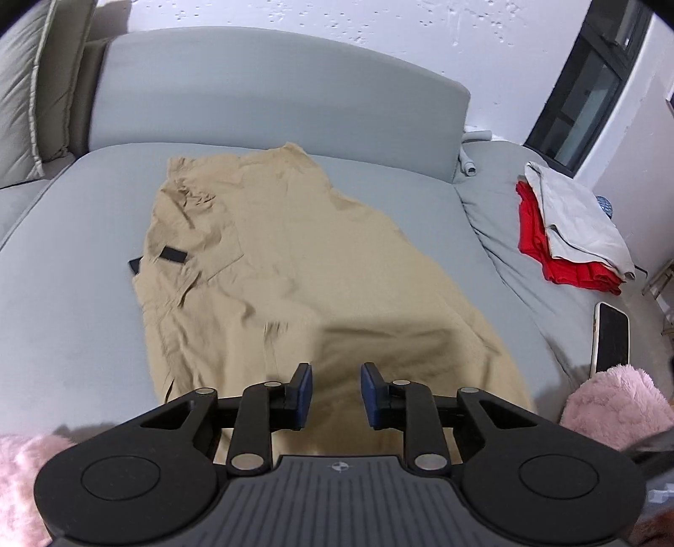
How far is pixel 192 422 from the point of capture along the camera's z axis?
0.072 metres

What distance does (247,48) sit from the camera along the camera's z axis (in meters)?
0.457

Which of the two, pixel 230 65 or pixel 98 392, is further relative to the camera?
pixel 230 65

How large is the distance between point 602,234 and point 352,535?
63.5cm

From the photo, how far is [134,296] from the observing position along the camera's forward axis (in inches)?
10.41

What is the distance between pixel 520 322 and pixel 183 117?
0.714 metres

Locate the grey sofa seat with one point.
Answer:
(76,294)

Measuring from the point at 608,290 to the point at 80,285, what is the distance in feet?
2.710

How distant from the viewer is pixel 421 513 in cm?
4.4

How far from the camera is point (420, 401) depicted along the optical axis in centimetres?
9.0

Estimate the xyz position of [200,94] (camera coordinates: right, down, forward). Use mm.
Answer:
(-289, -396, 483)

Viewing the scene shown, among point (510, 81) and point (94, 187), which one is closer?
point (94, 187)

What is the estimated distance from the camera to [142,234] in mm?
321

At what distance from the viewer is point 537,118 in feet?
2.503

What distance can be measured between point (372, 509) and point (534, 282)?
0.520 m

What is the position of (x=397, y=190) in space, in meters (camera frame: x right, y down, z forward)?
(0.101, -0.189, 0.561)

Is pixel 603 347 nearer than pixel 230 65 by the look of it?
Yes

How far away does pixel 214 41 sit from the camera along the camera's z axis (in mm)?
430
